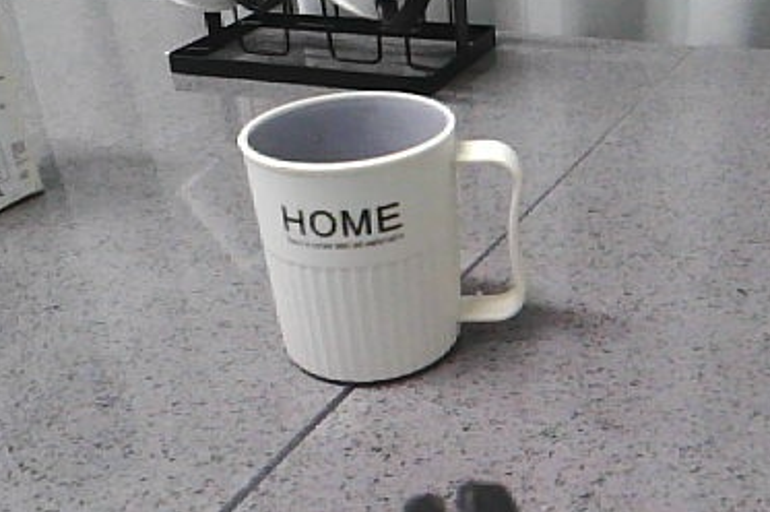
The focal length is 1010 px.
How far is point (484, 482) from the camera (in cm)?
35.1
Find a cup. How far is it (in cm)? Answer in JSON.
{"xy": [354, 170], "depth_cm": 35.6}
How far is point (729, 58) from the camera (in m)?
0.73
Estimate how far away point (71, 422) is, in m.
0.40
